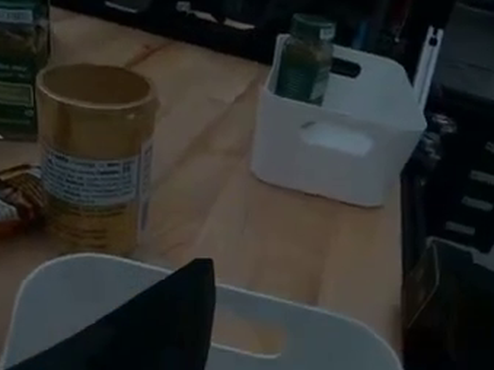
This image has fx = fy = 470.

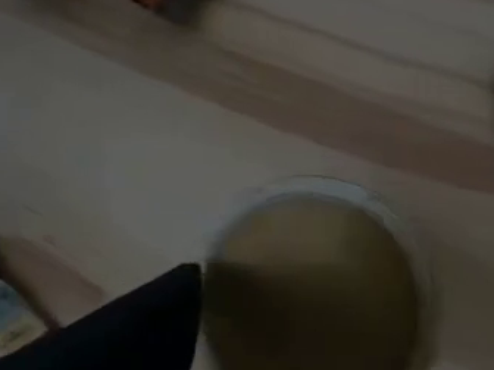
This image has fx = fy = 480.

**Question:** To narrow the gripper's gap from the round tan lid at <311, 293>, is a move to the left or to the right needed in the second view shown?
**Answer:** Left.

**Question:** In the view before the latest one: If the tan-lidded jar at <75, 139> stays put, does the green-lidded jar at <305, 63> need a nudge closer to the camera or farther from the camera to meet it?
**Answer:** Closer.

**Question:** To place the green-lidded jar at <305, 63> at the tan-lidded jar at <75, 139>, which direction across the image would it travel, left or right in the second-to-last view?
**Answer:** Left.

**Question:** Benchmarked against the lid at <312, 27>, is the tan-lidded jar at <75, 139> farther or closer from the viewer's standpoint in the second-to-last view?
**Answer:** Closer.

